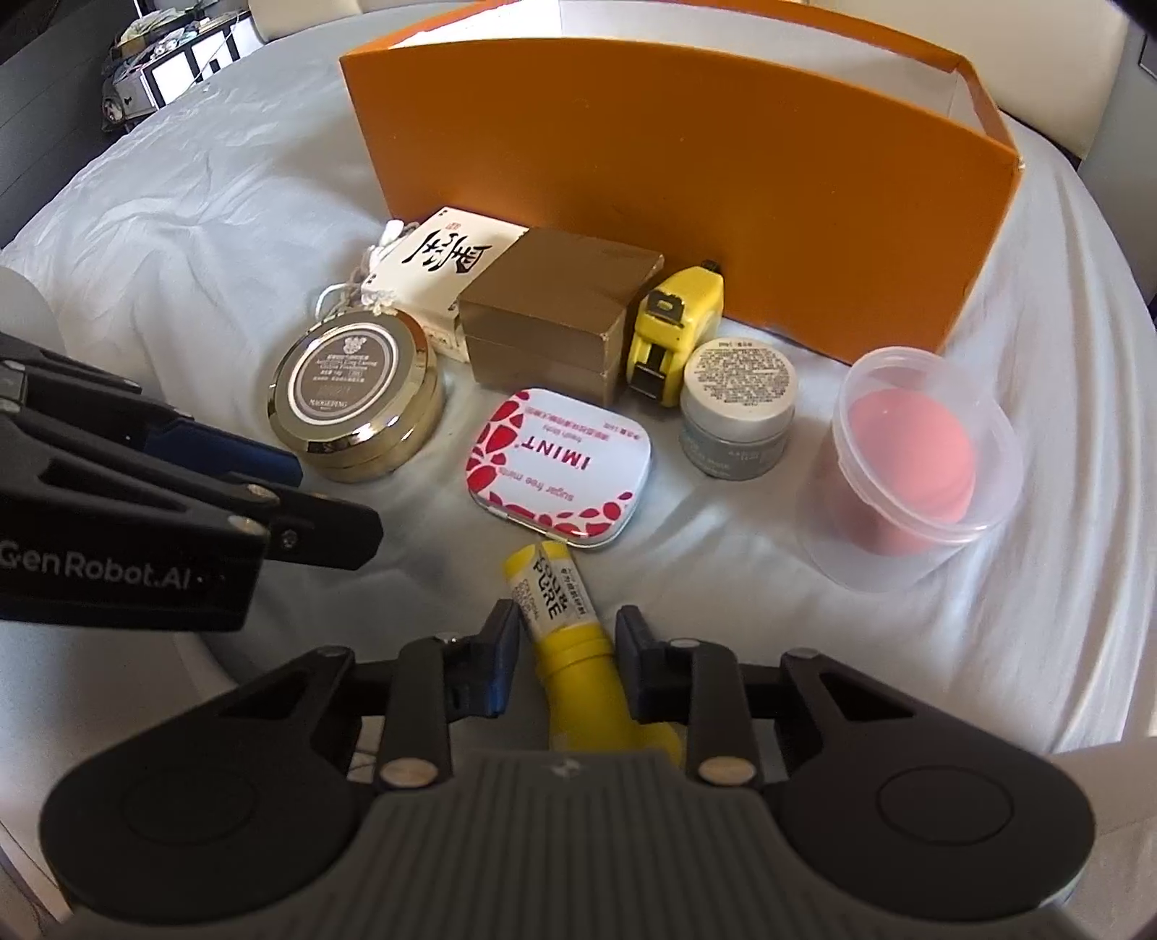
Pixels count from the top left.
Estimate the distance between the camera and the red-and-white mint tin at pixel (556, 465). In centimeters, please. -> 17.1 centimetres.
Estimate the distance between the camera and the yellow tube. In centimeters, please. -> 12.6 centimetres.
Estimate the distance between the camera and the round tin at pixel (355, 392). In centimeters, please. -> 18.9 centimetres.
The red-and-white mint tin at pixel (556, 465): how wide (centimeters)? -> 5.7 centimetres.
